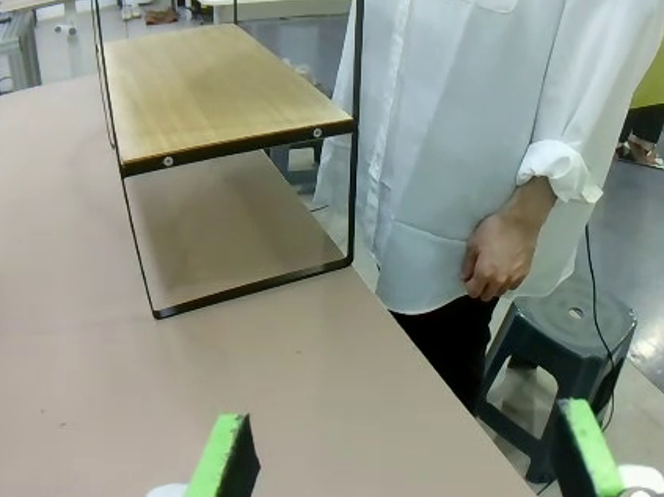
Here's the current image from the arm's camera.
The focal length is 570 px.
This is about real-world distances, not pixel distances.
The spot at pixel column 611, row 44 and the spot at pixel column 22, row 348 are 665 mm apart.
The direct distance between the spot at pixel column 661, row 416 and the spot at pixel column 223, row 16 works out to 1888 mm.
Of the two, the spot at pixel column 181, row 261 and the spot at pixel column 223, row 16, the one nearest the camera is the spot at pixel column 181, row 261.
